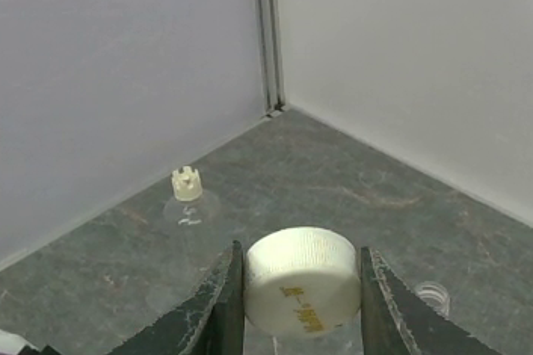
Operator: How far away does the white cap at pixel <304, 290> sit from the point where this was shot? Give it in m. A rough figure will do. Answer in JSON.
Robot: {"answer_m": 0.13}
